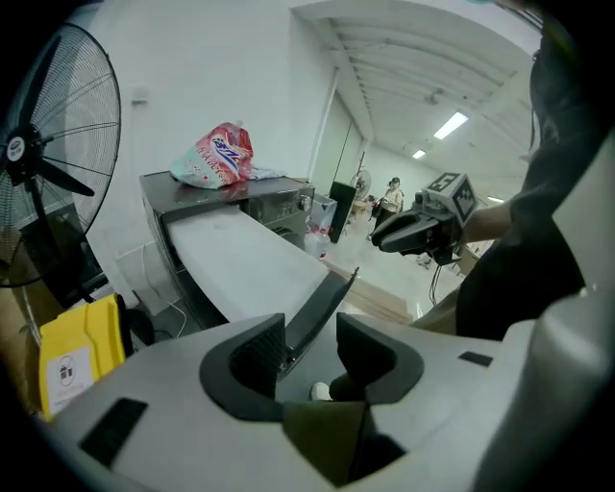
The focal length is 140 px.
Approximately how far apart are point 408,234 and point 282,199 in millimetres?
365

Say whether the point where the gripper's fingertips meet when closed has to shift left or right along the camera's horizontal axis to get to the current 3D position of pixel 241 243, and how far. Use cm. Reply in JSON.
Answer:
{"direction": "left", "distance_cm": 12.5}

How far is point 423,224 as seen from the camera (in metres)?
0.197

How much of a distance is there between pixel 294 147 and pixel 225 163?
62.04 inches

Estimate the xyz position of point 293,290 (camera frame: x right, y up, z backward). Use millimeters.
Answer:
(-21, -65, -197)

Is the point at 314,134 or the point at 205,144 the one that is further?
the point at 314,134

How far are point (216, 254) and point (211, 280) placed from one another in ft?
0.163

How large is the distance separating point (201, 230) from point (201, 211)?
0.176 ft

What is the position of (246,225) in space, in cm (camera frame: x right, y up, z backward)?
(-13.0, 4.1, -28.6)

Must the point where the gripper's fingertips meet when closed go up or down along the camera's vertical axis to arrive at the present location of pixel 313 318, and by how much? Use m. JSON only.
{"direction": "down", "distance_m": 0.040}

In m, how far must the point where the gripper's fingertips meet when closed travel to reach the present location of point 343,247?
2.774

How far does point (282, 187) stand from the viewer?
0.467 m

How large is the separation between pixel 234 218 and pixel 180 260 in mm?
144

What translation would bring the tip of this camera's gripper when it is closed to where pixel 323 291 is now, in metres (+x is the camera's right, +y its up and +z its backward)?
(0.014, -0.017, -0.101)

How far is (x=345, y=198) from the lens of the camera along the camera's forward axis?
245.1 centimetres

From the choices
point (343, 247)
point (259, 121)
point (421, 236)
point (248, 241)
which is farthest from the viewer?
point (343, 247)

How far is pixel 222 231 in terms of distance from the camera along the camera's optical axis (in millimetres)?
248

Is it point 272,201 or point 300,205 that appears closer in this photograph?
point 272,201

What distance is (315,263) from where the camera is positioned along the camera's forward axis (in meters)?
0.256

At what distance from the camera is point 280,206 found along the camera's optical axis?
44.6 centimetres

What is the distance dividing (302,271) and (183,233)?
0.222m

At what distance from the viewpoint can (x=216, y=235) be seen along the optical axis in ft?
0.765

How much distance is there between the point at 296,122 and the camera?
4.464 feet

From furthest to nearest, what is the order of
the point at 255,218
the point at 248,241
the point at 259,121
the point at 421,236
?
1. the point at 259,121
2. the point at 255,218
3. the point at 248,241
4. the point at 421,236

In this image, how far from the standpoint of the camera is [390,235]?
0.211m

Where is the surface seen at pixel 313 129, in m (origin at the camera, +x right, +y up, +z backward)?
(0.069, 1.629, -1.715)

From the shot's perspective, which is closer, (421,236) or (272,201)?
(421,236)
